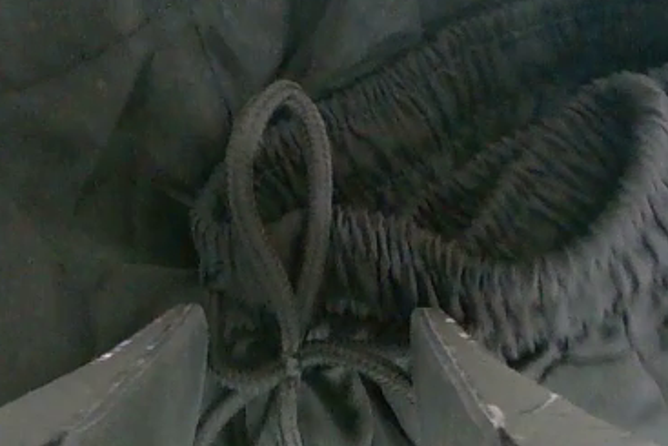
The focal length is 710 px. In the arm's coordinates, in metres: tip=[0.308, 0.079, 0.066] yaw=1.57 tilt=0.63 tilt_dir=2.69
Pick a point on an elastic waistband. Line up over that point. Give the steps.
Elastic waistband: pixel (559, 181)
Where the gripper would land: (309, 310)
Gap right in the picture ≈ 0.057 m
Gap up in the picture ≈ 0.025 m
Picture right, in the arm's axes = (cos(yaw), sin(yaw)) = (cos(1.57), sin(1.57)) = (0.001, 1.000)
Picture up, in the arm's axes = (-sin(yaw), cos(yaw)) = (-1.000, 0.001)
Move = gap right × picture right + gap up × picture up = 0.057 × (0.001, 1.000) + 0.025 × (-1.000, 0.001) = (-0.025, 0.057) m
Target = tip + move = (0.308, 0.079) + (-0.025, 0.057) = (0.283, 0.136) m
Length of the move = √((-0.025)² + 0.057²) = 0.062 m
Already lined up (within 0.02 m)? 0.062 ≥ 0.02, so no
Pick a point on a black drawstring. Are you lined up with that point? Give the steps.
Black drawstring: pixel (319, 184)
Where the gripper would land: (309, 310)
Gap right in the picture ≈ 0.005 m
Gap up in the picture ≈ 0.025 m
Picture right, in the arm's axes = (cos(yaw), sin(yaw)) = (cos(1.57), sin(1.57)) = (0.001, 1.000)
Picture up, in the arm's axes = (-sin(yaw), cos(yaw)) = (-1.000, 0.001)
Move = gap right × picture right + gap up × picture up = 0.005 × (0.001, 1.000) + 0.025 × (-1.000, 0.001) = (-0.025, 0.005) m
Target = tip + move = (0.308, 0.079) + (-0.025, 0.005) = (0.283, 0.084) m
Length of the move = √((-0.025)² + 0.005²) = 0.025 m
Lined up (within 0.02 m)? 0.025 ≥ 0.02, so no
